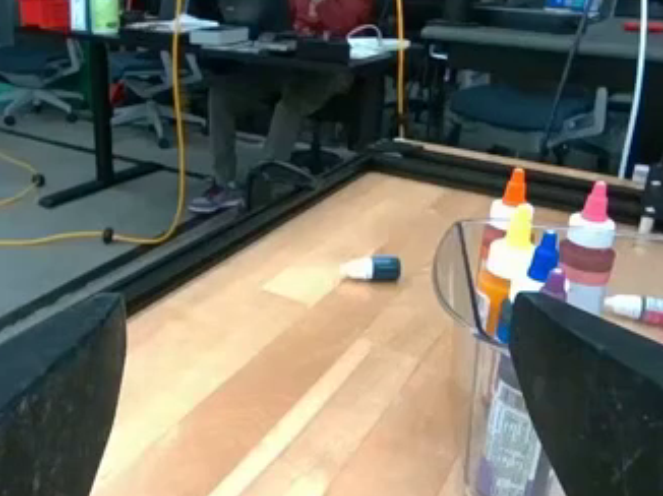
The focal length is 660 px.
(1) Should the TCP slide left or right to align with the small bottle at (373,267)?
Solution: right
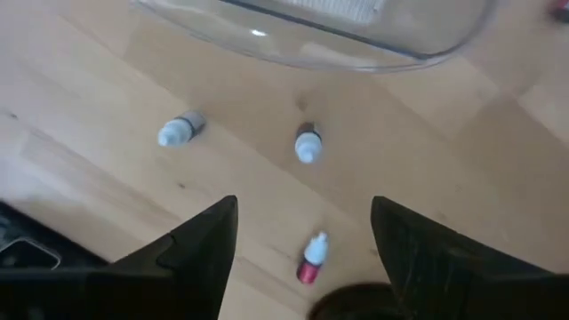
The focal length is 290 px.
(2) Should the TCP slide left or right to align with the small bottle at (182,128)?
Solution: left
